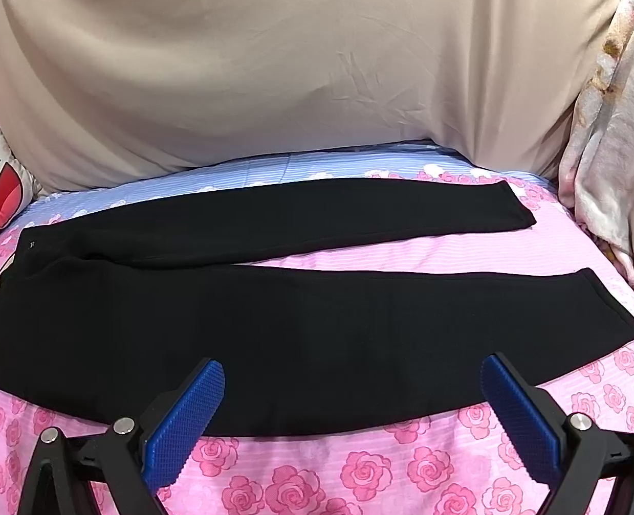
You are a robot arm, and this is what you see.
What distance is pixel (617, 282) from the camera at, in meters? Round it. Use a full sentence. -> In this image, the depth of pixel (617, 282) is roughly 0.28 m.
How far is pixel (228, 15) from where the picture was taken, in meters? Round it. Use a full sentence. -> From the lens, pixel (228, 15) is about 0.32 m away.
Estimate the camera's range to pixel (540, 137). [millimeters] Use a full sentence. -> Pixel (540, 137) sits 438 mm from the camera.
